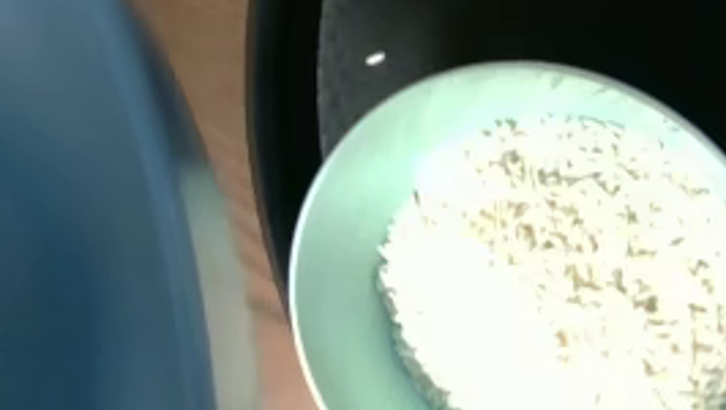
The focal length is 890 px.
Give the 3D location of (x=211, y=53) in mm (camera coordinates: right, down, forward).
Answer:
(-55, -55, 323)

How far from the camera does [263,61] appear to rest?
0.287m

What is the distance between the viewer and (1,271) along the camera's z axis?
0.415 feet

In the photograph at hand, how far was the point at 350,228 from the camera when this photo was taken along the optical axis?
259mm

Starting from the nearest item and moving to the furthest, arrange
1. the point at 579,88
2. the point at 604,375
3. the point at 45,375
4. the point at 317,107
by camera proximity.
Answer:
the point at 45,375, the point at 579,88, the point at 604,375, the point at 317,107

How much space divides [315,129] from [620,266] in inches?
4.06

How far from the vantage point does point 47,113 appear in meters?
0.124

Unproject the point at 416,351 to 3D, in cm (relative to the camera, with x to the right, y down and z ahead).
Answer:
(1.5, 4.3, 26.9)

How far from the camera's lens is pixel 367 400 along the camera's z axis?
257 mm

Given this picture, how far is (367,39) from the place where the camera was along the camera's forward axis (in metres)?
0.284

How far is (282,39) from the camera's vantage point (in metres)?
0.288

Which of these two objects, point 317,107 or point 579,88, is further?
point 317,107

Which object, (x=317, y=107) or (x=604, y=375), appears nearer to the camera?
(x=604, y=375)

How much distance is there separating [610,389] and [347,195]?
83mm

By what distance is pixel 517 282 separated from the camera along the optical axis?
25.4cm

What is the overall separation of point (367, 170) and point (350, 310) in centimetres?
4.2

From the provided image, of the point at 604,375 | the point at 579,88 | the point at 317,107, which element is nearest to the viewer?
the point at 579,88

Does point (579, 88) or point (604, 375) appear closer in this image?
point (579, 88)

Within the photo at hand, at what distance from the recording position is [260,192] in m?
0.290

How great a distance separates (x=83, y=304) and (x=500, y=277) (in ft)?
0.508

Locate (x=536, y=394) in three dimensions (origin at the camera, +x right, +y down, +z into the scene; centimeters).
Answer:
(4.5, 5.1, 25.3)

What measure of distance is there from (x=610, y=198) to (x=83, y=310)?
0.161 metres

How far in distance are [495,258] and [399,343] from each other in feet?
0.126
